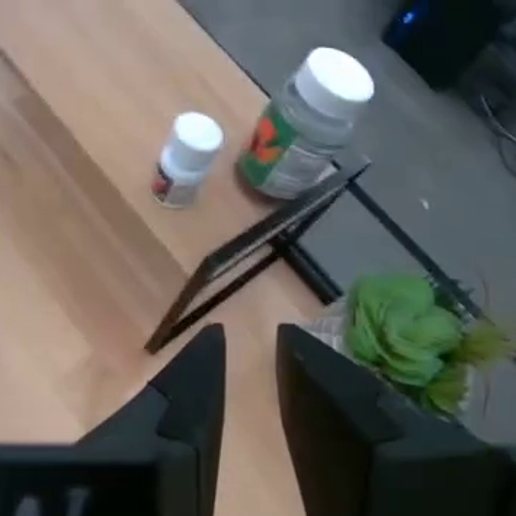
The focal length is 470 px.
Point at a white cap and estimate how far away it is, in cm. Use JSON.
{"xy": [335, 85], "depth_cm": 29.6}
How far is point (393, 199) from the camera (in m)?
1.636
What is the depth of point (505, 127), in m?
2.158
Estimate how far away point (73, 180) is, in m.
0.508
